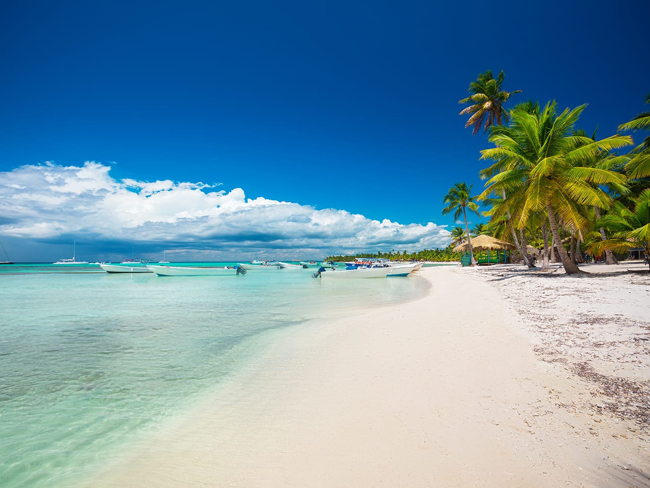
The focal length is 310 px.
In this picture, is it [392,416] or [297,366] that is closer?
[392,416]

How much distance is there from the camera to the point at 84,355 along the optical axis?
18.9 feet

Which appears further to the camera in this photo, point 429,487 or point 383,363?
point 383,363

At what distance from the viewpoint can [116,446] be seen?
2852 millimetres

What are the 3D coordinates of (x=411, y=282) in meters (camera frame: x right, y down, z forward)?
(7.06, 3.15, 25.22)

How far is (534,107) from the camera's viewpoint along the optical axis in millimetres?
17922

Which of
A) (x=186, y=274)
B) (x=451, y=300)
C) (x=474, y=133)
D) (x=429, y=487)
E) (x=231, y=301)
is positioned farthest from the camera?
(x=186, y=274)

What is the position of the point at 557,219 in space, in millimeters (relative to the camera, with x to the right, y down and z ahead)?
(13055, -1367, 17369)

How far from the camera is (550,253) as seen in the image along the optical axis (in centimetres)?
2872

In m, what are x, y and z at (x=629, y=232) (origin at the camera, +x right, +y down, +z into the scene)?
(11.63, -0.43, 11.79)

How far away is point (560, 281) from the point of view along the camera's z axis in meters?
11.9

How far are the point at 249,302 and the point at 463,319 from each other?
29.4ft

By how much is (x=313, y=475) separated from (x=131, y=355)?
16.2 feet

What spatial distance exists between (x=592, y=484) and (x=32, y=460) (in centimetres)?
431

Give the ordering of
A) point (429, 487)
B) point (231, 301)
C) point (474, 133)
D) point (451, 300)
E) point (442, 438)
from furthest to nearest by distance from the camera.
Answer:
1. point (474, 133)
2. point (231, 301)
3. point (451, 300)
4. point (442, 438)
5. point (429, 487)

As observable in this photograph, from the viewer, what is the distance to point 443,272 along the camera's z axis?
32692 millimetres

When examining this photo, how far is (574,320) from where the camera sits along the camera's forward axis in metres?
6.07

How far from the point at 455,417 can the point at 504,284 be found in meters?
13.7

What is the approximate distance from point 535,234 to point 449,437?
3888 cm

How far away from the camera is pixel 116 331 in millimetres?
7784

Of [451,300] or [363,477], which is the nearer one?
[363,477]

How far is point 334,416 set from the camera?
3125mm

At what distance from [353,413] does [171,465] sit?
1674 millimetres
